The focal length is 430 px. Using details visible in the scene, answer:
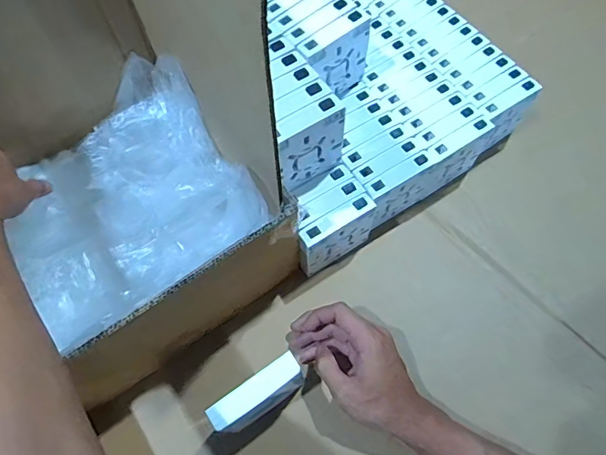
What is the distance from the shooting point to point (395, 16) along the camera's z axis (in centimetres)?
56.4

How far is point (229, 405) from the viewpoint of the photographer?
365mm

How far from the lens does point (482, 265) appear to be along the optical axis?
1.674 feet

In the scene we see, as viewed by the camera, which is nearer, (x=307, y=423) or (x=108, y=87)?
(x=307, y=423)

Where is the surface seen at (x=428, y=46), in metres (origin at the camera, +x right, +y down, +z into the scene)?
(0.155, -0.223, 0.538)

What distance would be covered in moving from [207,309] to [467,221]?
1.063 ft

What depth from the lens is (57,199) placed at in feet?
1.582

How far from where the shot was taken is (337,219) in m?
0.446

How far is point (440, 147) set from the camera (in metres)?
0.479

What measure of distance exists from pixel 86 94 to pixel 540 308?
0.576 meters

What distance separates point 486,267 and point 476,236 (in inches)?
1.56

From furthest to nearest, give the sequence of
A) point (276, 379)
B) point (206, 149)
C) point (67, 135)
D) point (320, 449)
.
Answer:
point (67, 135)
point (206, 149)
point (320, 449)
point (276, 379)

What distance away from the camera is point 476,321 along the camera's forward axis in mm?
484

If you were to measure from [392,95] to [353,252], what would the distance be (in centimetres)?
18.9

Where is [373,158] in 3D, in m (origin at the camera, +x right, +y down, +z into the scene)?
(0.077, -0.074, 0.471)

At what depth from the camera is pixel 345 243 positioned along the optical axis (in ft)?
1.583

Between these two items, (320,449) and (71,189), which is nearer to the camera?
(320,449)

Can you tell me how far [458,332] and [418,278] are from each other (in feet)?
0.242

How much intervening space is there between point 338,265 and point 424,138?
0.174 m

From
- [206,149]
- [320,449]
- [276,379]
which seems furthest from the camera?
[206,149]

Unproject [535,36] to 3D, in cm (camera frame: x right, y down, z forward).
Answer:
(34.6, -28.5, 64.9)

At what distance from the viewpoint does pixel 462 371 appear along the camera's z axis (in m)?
0.458
